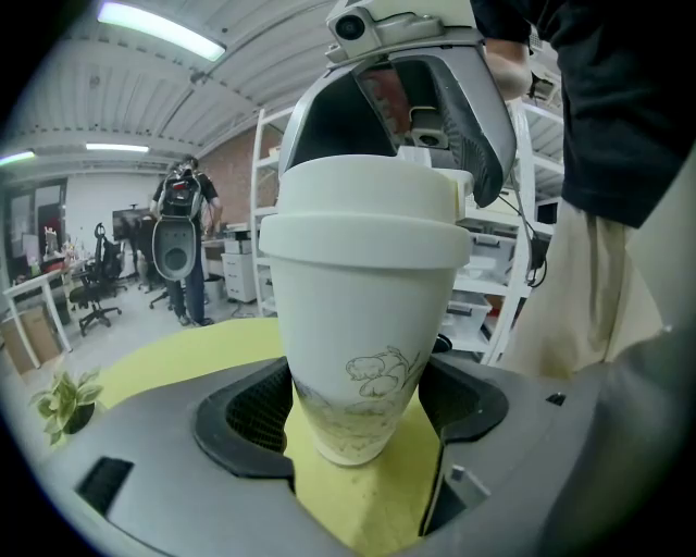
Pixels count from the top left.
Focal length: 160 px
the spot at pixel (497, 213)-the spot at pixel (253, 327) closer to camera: the spot at pixel (253, 327)
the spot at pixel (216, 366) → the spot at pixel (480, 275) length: 131.5 cm
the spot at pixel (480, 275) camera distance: 95.3 cm
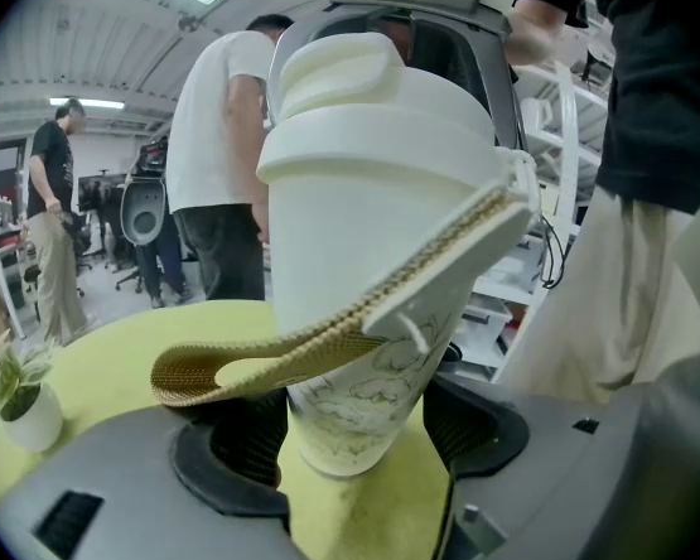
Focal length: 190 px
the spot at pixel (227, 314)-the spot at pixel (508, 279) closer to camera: the spot at pixel (227, 314)
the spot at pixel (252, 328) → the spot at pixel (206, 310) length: 10.1 cm
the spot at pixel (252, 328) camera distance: 25.8 cm
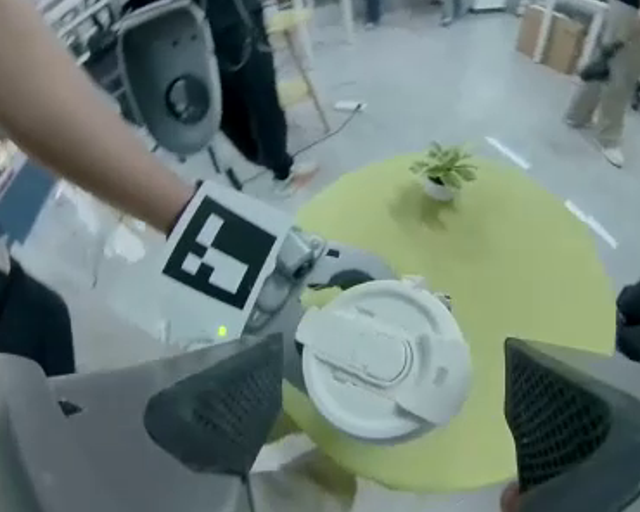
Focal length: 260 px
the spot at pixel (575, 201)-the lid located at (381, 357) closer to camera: the lid located at (381, 357)
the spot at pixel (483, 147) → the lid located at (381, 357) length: 157.8 cm
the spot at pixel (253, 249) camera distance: 17.1 cm
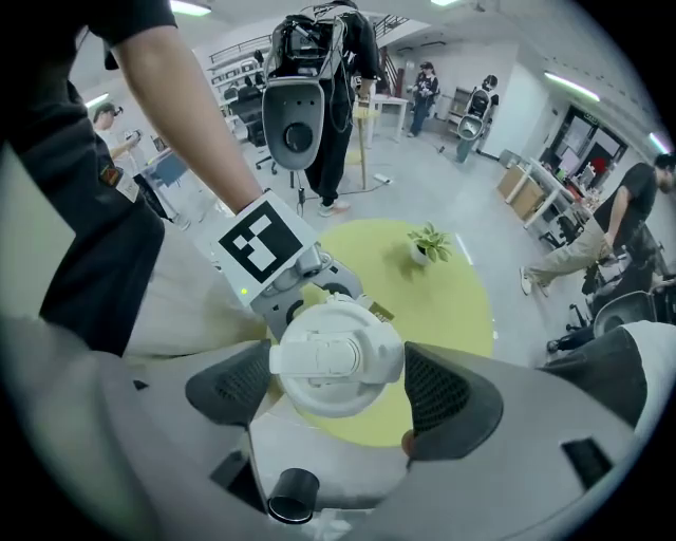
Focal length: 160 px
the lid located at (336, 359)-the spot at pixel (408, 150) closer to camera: the lid located at (336, 359)
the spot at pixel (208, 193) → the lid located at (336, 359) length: 282.0 cm
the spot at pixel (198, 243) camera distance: 143.3 cm
